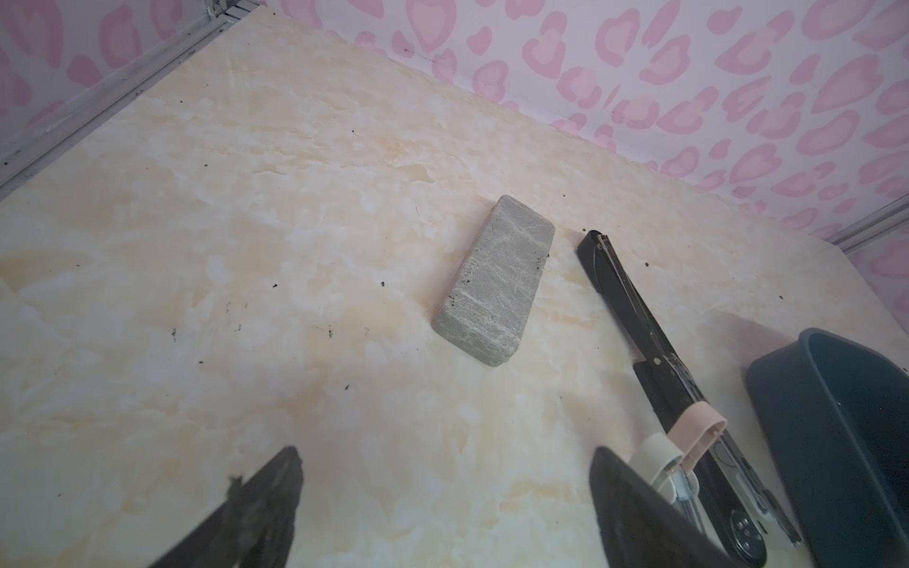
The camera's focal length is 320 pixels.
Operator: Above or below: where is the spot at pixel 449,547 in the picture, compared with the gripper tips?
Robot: below
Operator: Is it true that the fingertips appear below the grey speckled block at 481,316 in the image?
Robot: yes
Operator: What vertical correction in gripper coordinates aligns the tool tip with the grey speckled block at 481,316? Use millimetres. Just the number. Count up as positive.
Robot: -41
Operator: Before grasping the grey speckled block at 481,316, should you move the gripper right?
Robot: yes
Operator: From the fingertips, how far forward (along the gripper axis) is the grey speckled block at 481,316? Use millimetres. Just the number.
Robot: 143
